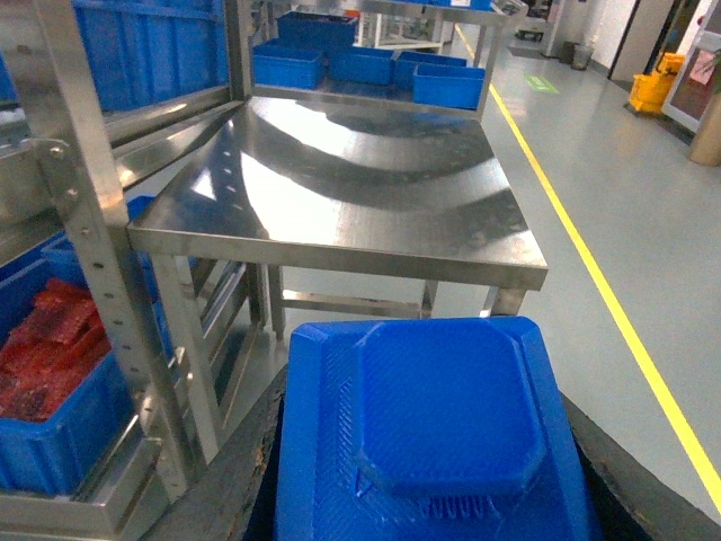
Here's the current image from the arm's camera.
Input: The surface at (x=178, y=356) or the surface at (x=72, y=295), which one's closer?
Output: Between the surface at (x=178, y=356) and the surface at (x=72, y=295), the nearer to the camera turns out to be the surface at (x=178, y=356).
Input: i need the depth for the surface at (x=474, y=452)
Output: The surface at (x=474, y=452) is at a depth of 0.064 m.
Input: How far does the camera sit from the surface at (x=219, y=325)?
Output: The picture puts the surface at (x=219, y=325) at a depth of 1.183 m.
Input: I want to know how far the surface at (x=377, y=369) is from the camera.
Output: The range from the camera to the surface at (x=377, y=369) is 0.071 m.
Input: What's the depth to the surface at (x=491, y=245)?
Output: In this image, the depth of the surface at (x=491, y=245) is roughly 0.615 m.
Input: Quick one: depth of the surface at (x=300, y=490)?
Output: The z-distance from the camera to the surface at (x=300, y=490) is 0.065 m.
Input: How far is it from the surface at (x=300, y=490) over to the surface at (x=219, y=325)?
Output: Taking depth into account, the surface at (x=300, y=490) and the surface at (x=219, y=325) are 1.185 m apart.
